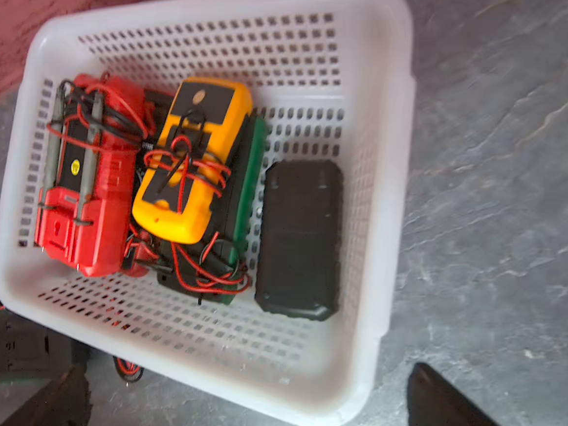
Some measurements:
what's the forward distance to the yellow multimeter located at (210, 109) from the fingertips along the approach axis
9 in

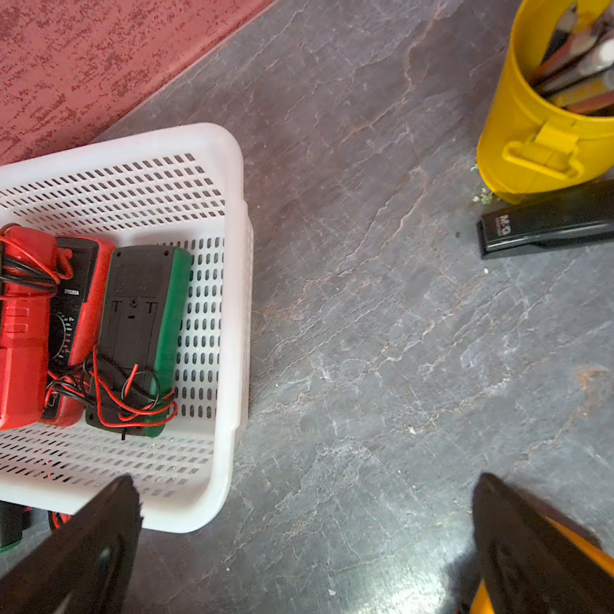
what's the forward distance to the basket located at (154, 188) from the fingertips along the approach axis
10 in

